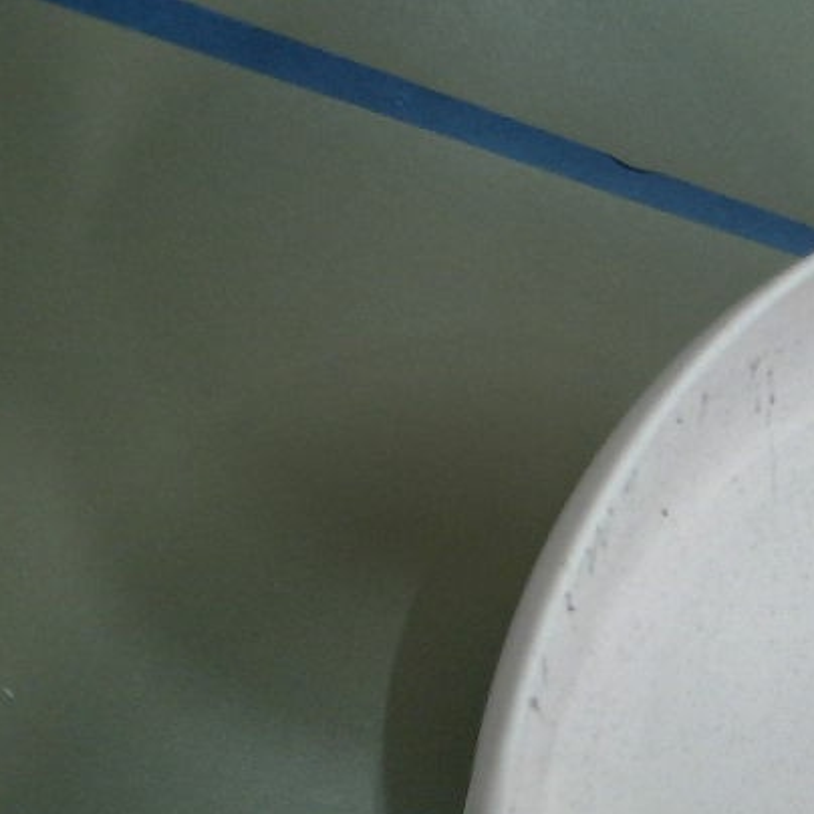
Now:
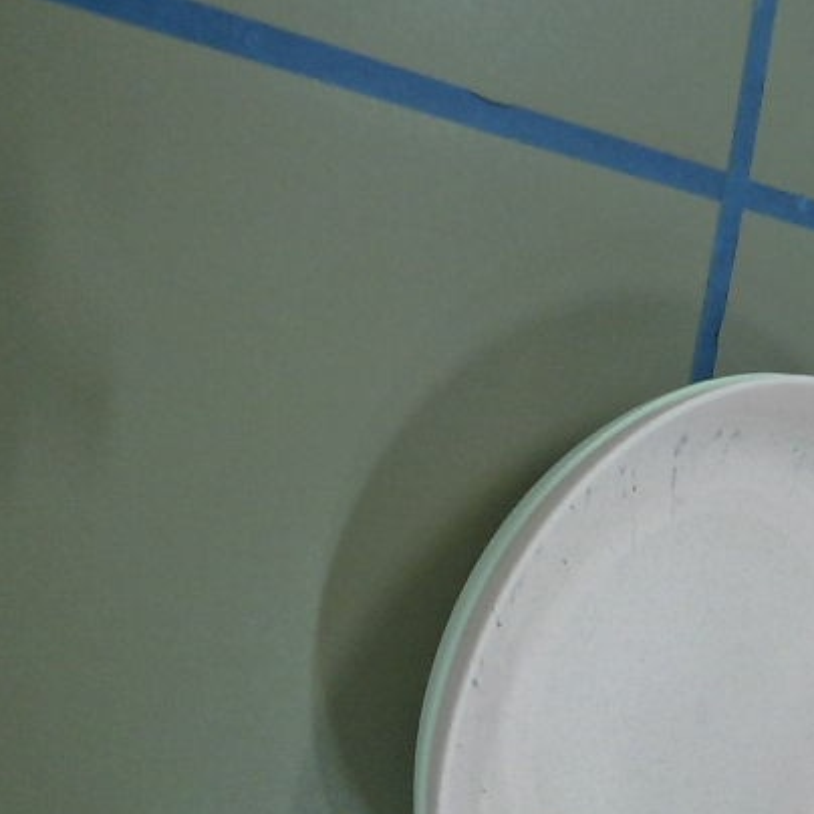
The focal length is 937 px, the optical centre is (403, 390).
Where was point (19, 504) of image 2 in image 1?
[142, 555]
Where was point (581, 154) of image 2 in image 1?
[714, 222]
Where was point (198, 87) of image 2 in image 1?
[345, 146]
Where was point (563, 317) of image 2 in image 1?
hidden
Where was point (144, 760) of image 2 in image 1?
[241, 808]
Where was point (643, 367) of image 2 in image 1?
hidden
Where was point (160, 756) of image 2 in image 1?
[256, 804]
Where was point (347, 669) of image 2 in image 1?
[442, 728]
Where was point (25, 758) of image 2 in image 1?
[129, 801]
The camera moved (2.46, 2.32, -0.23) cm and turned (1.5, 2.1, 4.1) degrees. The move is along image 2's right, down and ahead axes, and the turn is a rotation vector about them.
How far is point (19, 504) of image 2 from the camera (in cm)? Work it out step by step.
Same point in image 1: (142, 555)
Lens distortion: small
Without the rotation = (142, 555) rotated by (-1.5, -2.1, -4.1) degrees = (117, 602)
Parallax in x = 117 - 19 = 98 px
Pixels from centre = 117 - 403 = -286 px
Depth = (focal length * move right - pixels from centre * move ahead) / parallax = (937 * 2.46 - (-286) * (-0.23)) / 98 = (2305.02 - 65.78) / 98 = 2239.24 / 98 = 22.8 cm
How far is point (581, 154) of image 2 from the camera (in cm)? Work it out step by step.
Same point in image 1: (714, 222)
Lens distortion: small
Without the rotation = (714, 222) rotated by (-1.5, -2.1, -4.1) degrees = (663, 229)
Parallax in x = 663 - 581 = 82 px
Pixels from centre = 663 - 403 = 260 px
Depth = (focal length * move right - pixels from centre * move ahead) / parallax = (937 * 2.46 - 260 * (-0.23)) / 82 = (2305.02 - (-59.8)) / 82 = 2364.82 / 82 = 28.8 cm
